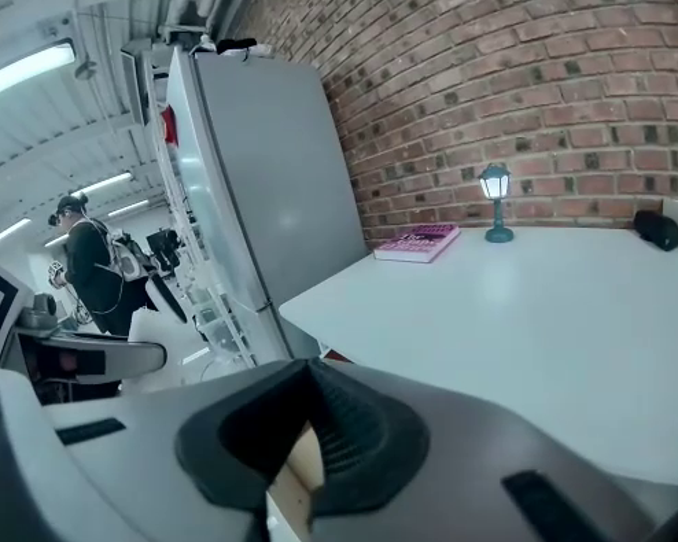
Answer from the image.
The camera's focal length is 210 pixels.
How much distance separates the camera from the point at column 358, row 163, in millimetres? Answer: approx. 818 mm
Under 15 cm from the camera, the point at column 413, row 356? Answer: no
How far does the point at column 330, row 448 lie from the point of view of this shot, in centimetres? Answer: approx. 8.4 cm
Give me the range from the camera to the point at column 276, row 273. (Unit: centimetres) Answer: approx. 61.3 cm
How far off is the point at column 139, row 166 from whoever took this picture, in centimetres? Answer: approx. 271.0 cm
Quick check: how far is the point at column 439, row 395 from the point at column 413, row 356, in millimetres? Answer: approx. 185 mm
